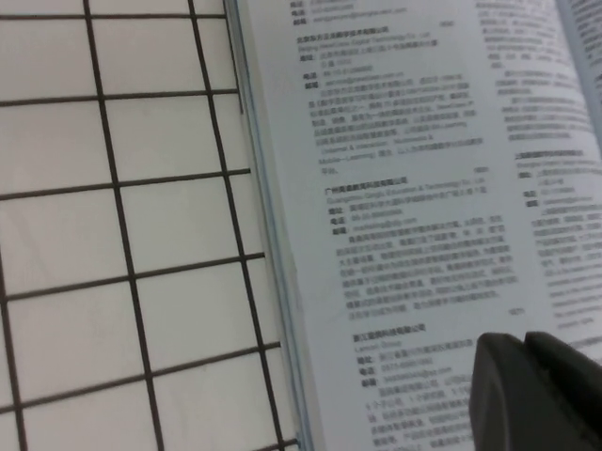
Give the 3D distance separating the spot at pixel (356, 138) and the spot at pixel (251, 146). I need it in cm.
5.9 centimeters
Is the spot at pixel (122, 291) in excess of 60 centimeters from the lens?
No
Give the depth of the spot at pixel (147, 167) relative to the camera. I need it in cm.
26.8 centimeters
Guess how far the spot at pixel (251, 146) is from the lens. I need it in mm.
288 millimeters
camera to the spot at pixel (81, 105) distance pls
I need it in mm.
266 millimeters
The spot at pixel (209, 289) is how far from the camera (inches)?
10.4 inches
